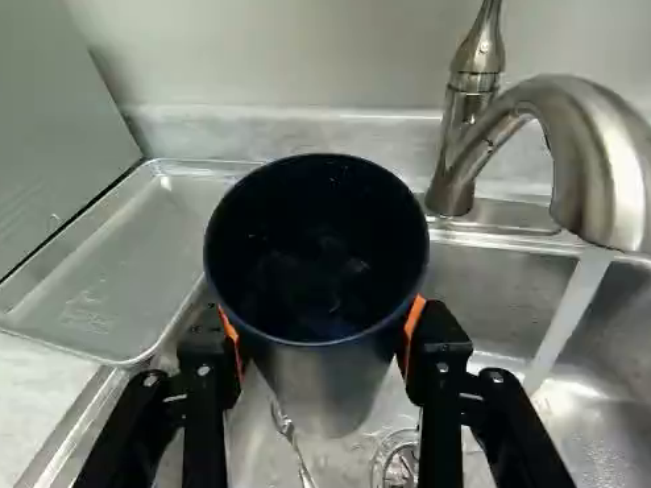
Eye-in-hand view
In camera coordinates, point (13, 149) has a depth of 34 cm.
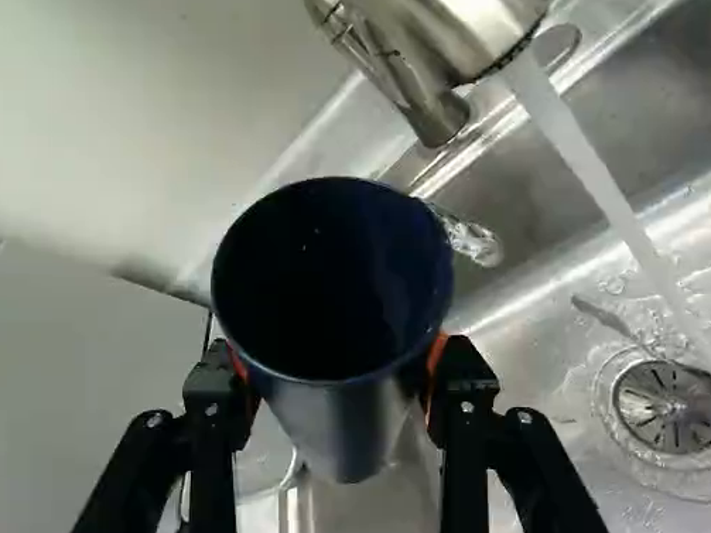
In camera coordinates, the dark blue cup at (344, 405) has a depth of 10 cm.
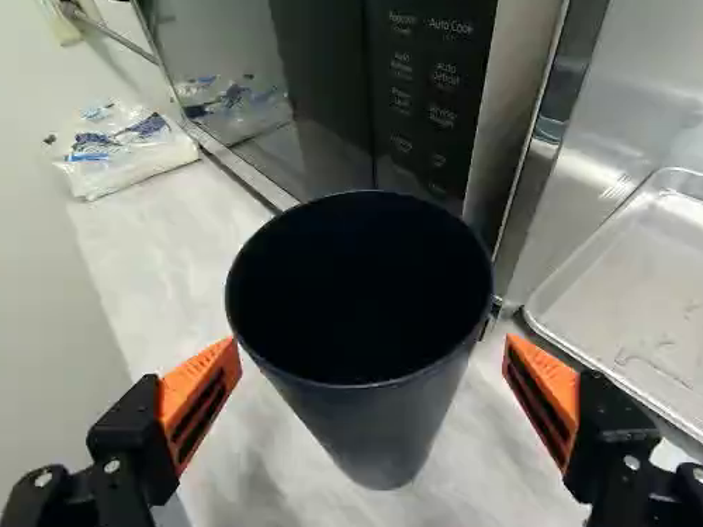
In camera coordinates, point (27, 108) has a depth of 50 cm.
